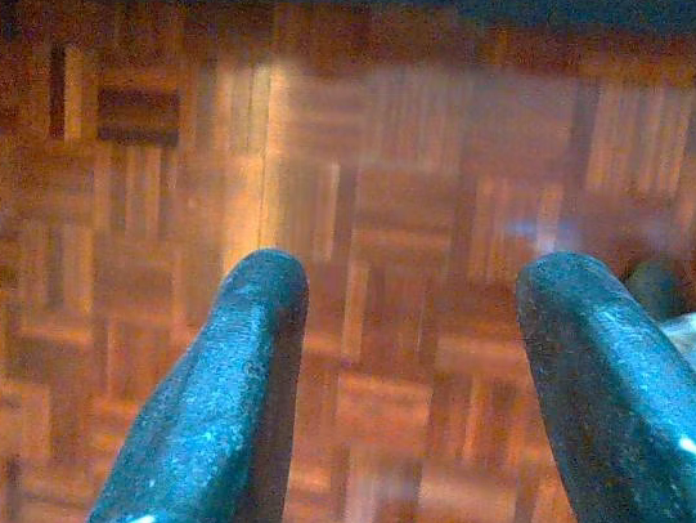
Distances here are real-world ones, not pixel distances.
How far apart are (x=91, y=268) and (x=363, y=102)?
477mm

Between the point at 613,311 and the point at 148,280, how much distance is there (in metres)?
0.772

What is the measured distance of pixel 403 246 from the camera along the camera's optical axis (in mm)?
673

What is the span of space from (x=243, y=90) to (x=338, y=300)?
0.309m

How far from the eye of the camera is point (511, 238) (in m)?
0.637

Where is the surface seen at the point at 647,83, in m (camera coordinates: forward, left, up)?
(0.581, -0.353, 0.210)

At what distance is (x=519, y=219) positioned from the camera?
0.632m

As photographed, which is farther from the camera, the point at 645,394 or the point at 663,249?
the point at 663,249

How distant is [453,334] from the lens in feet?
2.200

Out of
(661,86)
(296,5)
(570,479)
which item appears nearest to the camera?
(570,479)

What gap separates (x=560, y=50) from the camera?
596 millimetres

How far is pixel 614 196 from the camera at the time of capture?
60.4 centimetres

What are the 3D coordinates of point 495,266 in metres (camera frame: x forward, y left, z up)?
(0.646, -0.188, -0.006)

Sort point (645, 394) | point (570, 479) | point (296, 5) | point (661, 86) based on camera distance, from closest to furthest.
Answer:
point (645, 394) < point (570, 479) < point (661, 86) < point (296, 5)

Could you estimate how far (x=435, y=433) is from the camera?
2.284ft

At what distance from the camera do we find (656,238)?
0.599 meters

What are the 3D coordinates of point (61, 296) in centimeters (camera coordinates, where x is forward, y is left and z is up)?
(81.7, 44.2, -5.4)

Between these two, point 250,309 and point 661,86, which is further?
point 661,86

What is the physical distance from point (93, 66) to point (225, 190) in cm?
26.5

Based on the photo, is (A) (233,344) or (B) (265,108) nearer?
(A) (233,344)

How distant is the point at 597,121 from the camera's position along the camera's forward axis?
60.0cm

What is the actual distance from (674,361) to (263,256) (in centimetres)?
6.8

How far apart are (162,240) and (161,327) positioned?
0.426 ft
